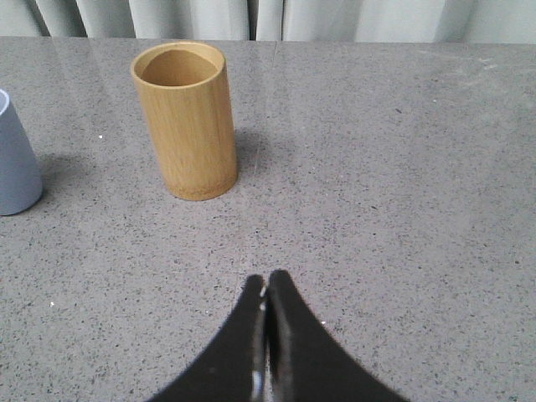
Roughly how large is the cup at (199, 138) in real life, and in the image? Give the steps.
Real size ≈ 14.8 cm
Edge pixels: (171, 43), (217, 195)
Size in the image = √((217 − 171)² + (195 − 43)²) = 159 px
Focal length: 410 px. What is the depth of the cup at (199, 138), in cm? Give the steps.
Depth = focal length × real size / size in the image = 410 × 14.8 / 159 = 38.2 cm
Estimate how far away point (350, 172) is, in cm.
44.0
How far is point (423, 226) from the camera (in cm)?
38.3
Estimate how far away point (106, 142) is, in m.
0.485
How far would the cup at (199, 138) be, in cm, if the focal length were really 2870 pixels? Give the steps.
Depth = focal length × real size / size in the image = 2870 × 14.8 / 159 = 267.1 cm
